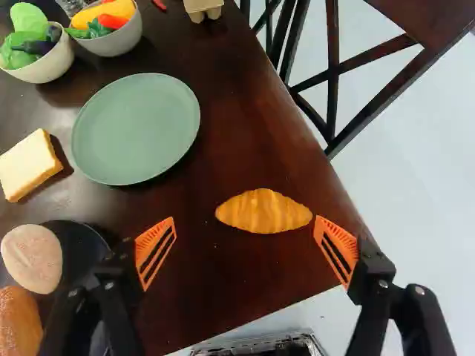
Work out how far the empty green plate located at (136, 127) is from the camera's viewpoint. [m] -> 0.345 meters
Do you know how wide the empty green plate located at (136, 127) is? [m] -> 0.256 meters
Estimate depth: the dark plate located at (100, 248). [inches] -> 10.7 inches
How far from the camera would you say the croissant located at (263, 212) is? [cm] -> 24.4 centimeters
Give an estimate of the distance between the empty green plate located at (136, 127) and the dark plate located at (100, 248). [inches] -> 8.8 inches
